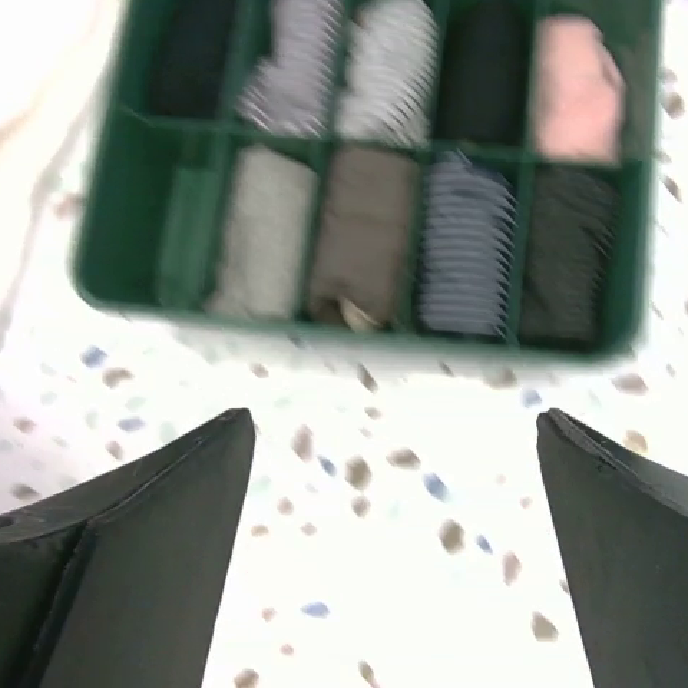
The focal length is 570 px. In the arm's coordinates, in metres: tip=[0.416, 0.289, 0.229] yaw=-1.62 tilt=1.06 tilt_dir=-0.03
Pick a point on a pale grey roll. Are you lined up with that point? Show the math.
Pale grey roll: pixel (265, 237)
Where the gripper would land if lowered straight down: (410, 442)
Gap right in the picture ≈ -0.084 m
Gap up in the picture ≈ 0.120 m
Picture right, in the arm's axes = (cos(yaw), sin(yaw)) = (cos(-1.62), sin(-1.62)) = (-0.049, -0.999)
Picture up, in the arm's axes = (-sin(yaw), cos(yaw)) = (0.999, -0.049)
Move = gap right × picture right + gap up × picture up = -0.084 × (-0.049, -0.999) + 0.120 × (0.999, -0.049) = (0.124, 0.078) m
Goal = tip + move = (0.416, 0.289) + (0.124, 0.078) = (0.540, 0.367) m
Distance to move = √(0.124² + 0.078²) = 0.146 m
Lined up (within 0.02 m)? 0.146 ≥ 0.02, so no
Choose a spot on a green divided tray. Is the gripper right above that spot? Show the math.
Green divided tray: pixel (151, 230)
Where the gripper would land if lowered straight down: (410, 442)
Gap right in the picture ≈ -0.171 m
Gap up in the picture ≈ 0.140 m
Picture right, in the arm's axes = (cos(yaw), sin(yaw)) = (cos(-1.62), sin(-1.62)) = (-0.049, -0.999)
Picture up, in the arm's axes = (-sin(yaw), cos(yaw)) = (0.999, -0.049)
Move = gap right × picture right + gap up × picture up = -0.171 × (-0.049, -0.999) + 0.140 × (0.999, -0.049) = (0.148, 0.164) m
Goal = tip + move = (0.416, 0.289) + (0.148, 0.164) = (0.564, 0.453) m
Distance to move = √(0.148² + 0.164²) = 0.221 m
Lined up (within 0.02 m)? 0.221 ≥ 0.02, so no
